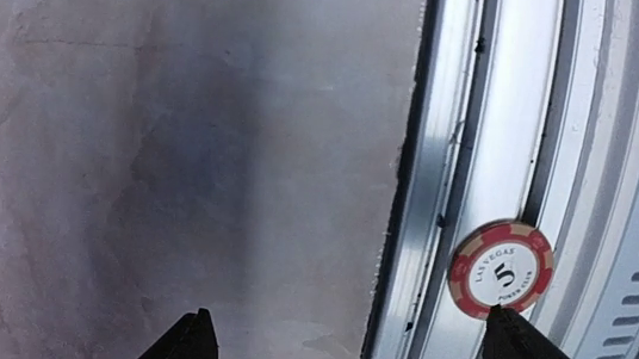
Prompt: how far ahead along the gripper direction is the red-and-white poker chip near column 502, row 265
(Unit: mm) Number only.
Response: 37

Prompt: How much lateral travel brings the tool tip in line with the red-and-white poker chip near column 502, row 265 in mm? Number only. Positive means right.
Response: +55

